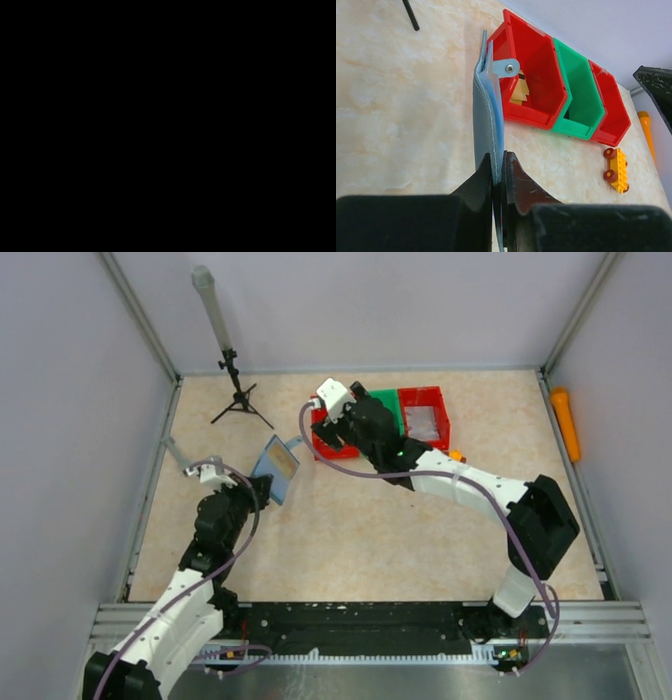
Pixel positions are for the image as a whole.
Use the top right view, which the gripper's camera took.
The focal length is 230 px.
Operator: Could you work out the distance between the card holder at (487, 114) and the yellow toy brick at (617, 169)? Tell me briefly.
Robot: That's roughly 49.0 centimeters.
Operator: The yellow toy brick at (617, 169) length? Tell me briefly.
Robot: Best guess, 10.0 centimeters.
